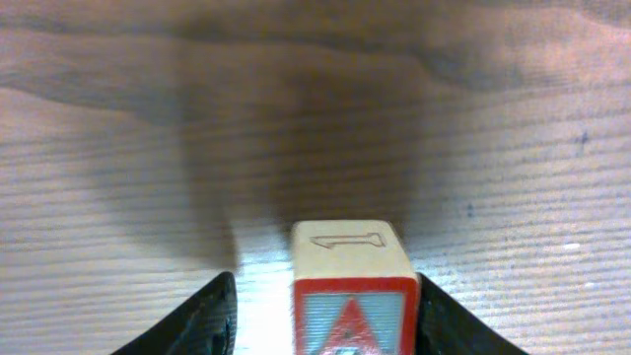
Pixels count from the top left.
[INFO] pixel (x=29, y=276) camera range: 10.3 centimeters
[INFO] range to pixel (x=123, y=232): 9.9 centimeters
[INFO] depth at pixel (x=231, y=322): 9.2 centimeters
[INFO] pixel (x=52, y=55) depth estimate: 8.4 centimeters
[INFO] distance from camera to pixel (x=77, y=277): 10.3 centimeters
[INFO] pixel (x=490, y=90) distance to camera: 9.0 centimeters
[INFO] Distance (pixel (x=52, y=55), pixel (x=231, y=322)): 8.7 centimeters
